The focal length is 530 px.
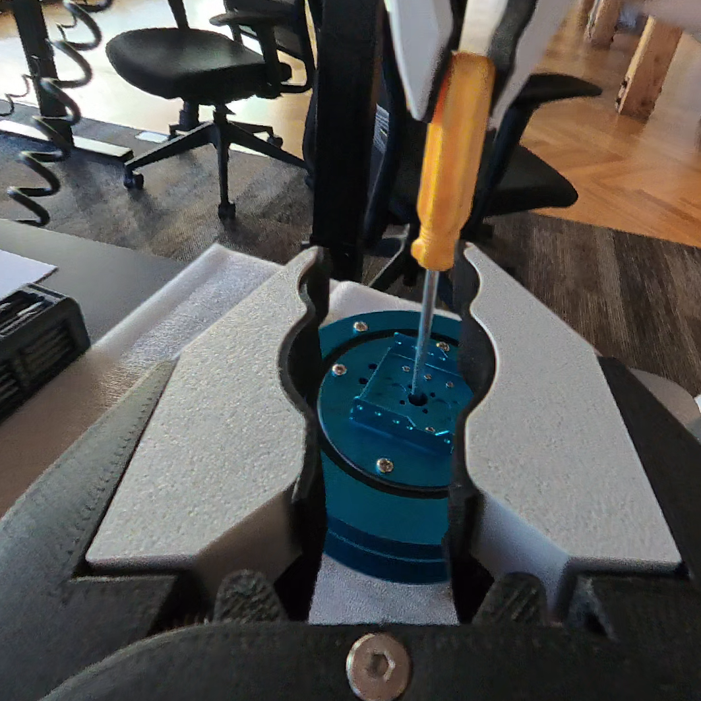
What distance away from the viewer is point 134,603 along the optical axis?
0.213 ft

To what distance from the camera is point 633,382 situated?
8.5 centimetres

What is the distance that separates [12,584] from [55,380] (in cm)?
28.0

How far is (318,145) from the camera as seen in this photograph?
2.352ft

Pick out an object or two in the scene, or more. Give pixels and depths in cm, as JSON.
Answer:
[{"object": "white foam sheet", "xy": [200, 295], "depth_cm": 38.1}, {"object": "blue anodised metal cylinder", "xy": [382, 511], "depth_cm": 18.8}, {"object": "square blue bracket", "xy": [402, 401], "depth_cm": 22.2}, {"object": "yellow-handled screwdriver", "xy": [450, 165], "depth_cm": 16.0}]

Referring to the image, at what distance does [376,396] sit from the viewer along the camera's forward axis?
0.222 m

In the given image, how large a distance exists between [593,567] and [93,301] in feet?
1.237

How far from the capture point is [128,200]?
72.77 inches

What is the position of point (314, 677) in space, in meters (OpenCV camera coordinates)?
(-0.003, 0.030, 0.054)

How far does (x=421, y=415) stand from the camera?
0.711ft

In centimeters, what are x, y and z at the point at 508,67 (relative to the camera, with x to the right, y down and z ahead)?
(4.7, -8.4, 14.6)

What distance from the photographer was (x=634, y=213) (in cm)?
207.8

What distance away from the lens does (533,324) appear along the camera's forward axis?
0.099 meters
